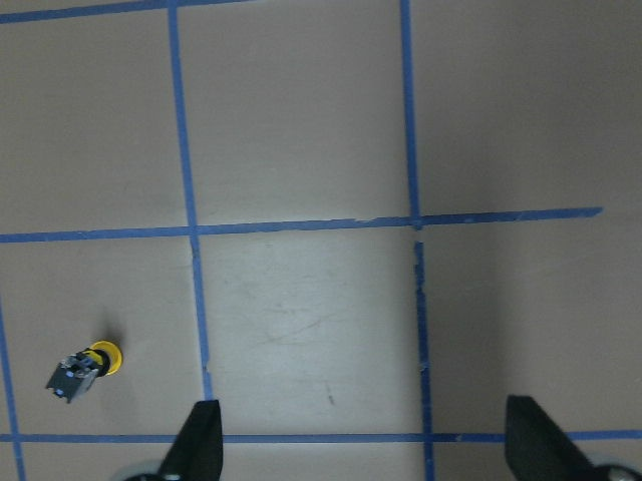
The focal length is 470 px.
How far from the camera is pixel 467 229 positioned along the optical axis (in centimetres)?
48.2

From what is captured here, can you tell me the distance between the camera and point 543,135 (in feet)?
1.53

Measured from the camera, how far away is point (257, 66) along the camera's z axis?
48.3 centimetres

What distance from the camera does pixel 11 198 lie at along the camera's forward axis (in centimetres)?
52.1

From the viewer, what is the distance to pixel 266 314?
51.0 centimetres

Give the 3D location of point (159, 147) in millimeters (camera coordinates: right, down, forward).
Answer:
(-176, -102, 500)

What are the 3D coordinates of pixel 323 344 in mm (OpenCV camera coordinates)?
(0, 111, 508)

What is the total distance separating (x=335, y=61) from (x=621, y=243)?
344mm

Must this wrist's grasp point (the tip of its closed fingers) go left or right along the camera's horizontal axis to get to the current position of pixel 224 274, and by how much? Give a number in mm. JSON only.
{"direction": "left", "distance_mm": 121}

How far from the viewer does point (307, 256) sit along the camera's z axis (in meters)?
0.50

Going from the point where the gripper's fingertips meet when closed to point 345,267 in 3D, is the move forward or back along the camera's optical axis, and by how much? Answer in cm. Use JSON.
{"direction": "forward", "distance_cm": 33.7}

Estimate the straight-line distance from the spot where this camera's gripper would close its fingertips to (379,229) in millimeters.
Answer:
340

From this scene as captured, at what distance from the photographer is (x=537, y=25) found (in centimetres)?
45.6

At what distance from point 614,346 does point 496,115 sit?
26.9 centimetres

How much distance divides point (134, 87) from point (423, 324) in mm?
398

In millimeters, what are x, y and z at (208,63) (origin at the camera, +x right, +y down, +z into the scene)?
(-121, -187, 487)

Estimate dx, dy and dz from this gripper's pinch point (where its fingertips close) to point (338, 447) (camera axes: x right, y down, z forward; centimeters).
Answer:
(0.4, 17.2, 35.8)

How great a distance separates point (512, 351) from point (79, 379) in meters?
0.44

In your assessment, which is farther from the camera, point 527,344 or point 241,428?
point 241,428

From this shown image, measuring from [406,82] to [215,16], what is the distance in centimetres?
20.9

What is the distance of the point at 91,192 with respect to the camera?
51.2 centimetres

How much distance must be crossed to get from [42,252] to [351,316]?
1.164 ft

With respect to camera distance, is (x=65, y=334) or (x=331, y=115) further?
(x=65, y=334)

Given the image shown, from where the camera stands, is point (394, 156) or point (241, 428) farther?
point (241, 428)

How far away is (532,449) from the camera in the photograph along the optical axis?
12.6 cm
